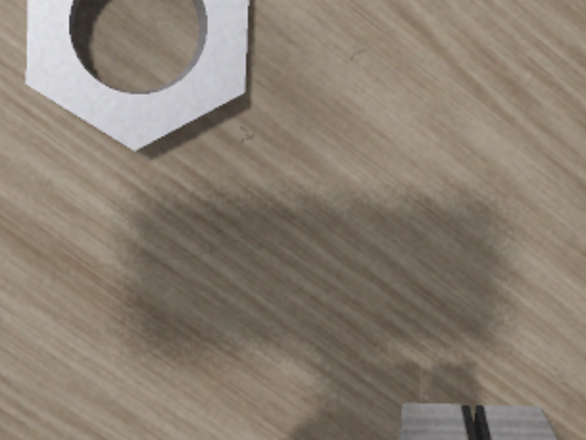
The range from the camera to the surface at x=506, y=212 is 22.4 cm.
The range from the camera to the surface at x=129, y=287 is 21.4 cm.
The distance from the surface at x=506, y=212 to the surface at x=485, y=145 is 1.5 cm.
